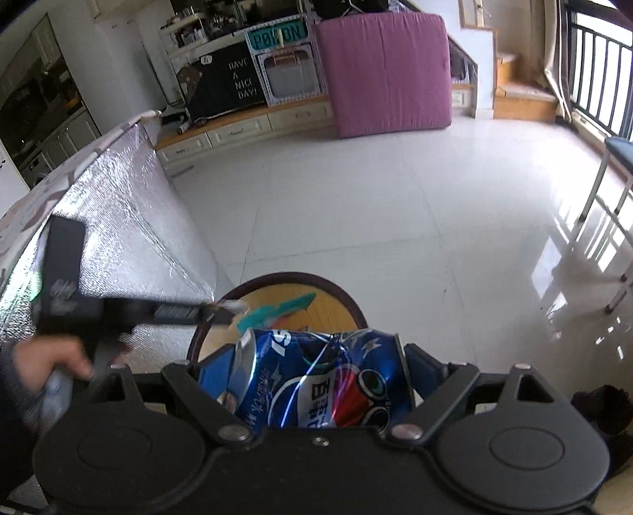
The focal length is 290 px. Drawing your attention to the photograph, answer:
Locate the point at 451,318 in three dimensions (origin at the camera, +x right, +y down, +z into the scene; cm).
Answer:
(39.7, 13.2, 85.7)

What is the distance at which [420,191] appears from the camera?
1251 millimetres

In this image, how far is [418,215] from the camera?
1159 millimetres

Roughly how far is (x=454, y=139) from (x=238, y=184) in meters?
1.30

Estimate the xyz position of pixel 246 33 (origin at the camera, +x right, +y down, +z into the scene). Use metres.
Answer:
(-0.470, -1.473, 1.300)

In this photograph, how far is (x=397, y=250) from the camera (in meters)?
1.07

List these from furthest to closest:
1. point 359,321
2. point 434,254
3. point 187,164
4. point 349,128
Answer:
point 187,164, point 349,128, point 434,254, point 359,321

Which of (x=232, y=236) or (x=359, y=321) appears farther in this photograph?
(x=232, y=236)

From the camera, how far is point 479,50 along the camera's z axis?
4.150 feet

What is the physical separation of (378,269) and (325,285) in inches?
26.24

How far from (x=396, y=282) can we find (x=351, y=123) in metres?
1.10

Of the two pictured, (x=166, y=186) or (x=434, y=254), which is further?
(x=434, y=254)

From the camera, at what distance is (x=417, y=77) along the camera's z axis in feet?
4.37

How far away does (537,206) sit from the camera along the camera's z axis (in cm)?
106.4

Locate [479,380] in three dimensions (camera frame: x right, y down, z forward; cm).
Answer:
(4.9, 3.2, 7.9)

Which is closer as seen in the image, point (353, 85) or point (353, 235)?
point (353, 235)

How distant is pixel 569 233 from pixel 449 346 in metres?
0.80

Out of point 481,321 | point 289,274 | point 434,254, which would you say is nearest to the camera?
point 289,274

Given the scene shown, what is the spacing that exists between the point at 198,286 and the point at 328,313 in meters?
0.32

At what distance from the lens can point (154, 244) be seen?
464 millimetres

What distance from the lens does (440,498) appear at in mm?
38

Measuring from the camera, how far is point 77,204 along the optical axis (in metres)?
0.30

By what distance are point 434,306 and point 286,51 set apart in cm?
163.5
